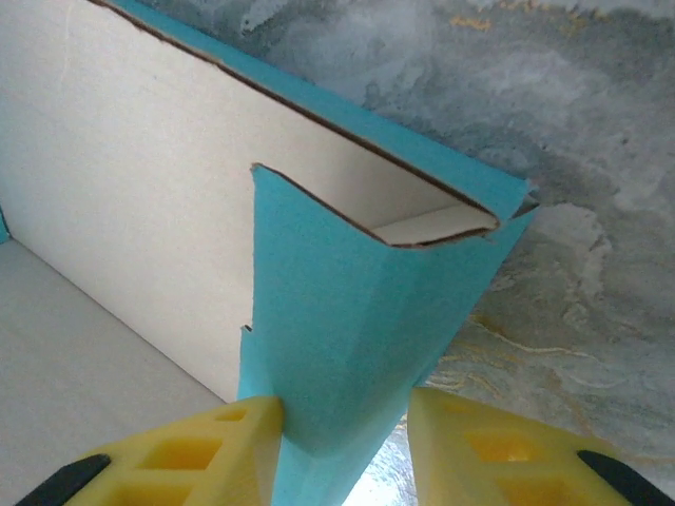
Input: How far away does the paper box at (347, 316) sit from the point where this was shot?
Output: about 65 millimeters
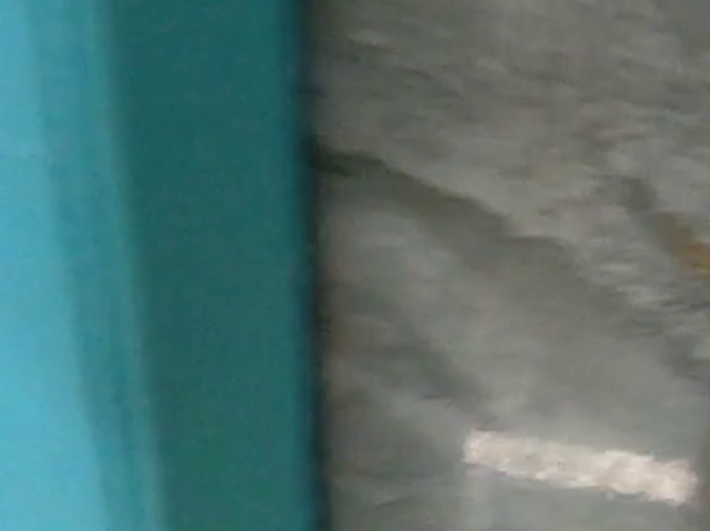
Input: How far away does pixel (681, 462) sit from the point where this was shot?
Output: about 103 millimeters
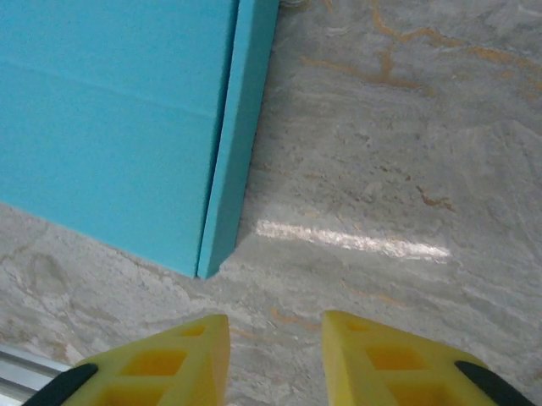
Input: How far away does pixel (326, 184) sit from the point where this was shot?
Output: about 134 millimeters
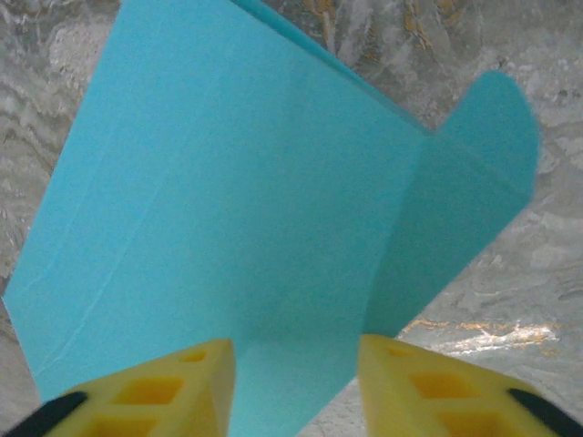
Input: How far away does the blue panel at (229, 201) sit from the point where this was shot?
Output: about 121 millimeters
